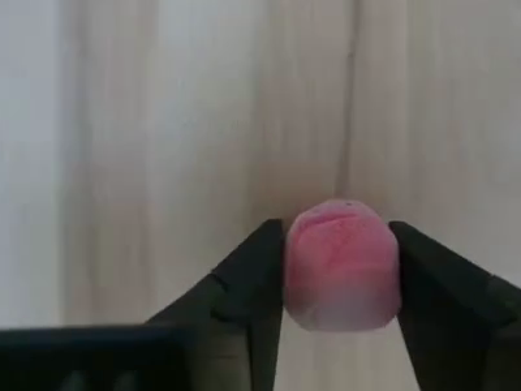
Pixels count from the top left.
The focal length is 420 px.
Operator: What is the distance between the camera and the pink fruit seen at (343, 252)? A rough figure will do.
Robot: Its depth is about 9 centimeters.
